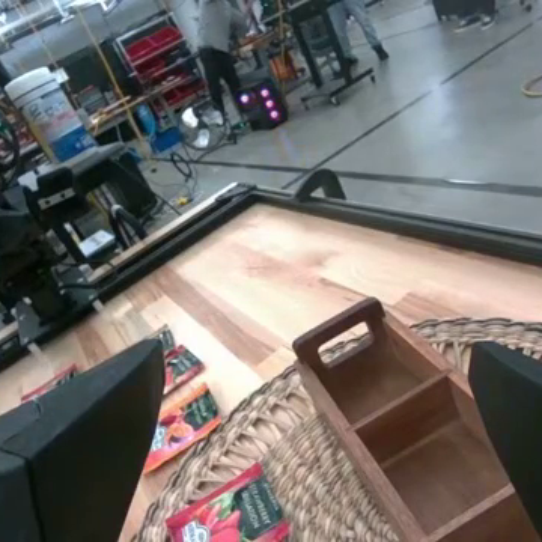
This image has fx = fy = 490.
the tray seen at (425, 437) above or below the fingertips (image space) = below
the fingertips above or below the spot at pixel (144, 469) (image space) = above
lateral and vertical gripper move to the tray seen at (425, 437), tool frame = 8.2 cm to the right / 14.0 cm down
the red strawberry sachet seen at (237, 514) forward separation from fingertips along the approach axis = 15.2 cm
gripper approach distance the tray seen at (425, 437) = 14.5 cm
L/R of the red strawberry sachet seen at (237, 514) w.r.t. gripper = left
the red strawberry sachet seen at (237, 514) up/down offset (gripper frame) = 20.8 cm down
